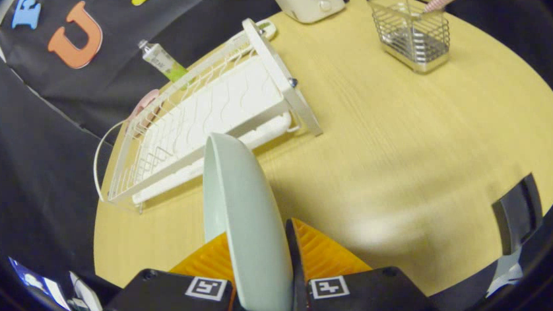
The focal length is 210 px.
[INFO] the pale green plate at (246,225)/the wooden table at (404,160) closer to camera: pale green plate
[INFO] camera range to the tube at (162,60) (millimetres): 457
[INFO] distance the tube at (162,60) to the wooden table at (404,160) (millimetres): 593
